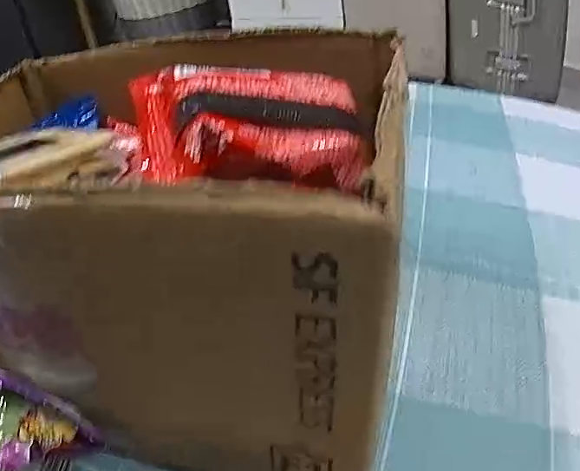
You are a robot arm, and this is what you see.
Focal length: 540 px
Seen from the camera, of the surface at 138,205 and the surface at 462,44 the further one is the surface at 462,44.
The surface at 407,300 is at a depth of 22 cm.
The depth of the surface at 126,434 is 15 cm.
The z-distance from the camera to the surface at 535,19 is 134 cm.
